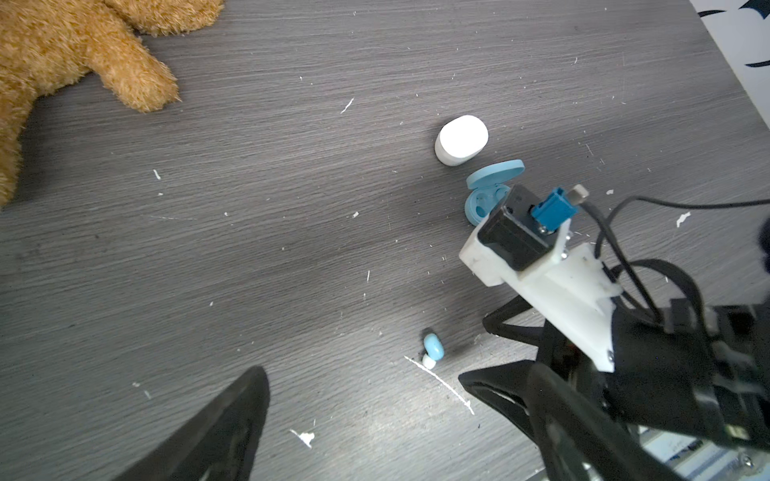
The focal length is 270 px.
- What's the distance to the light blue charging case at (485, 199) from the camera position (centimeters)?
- 28.3 cm
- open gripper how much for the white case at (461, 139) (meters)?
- 0.043 m
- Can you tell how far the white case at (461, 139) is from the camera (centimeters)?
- 28.3 cm
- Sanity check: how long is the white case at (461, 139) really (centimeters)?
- 6.3 cm
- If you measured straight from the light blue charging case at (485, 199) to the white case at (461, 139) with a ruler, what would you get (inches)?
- 2.5 in
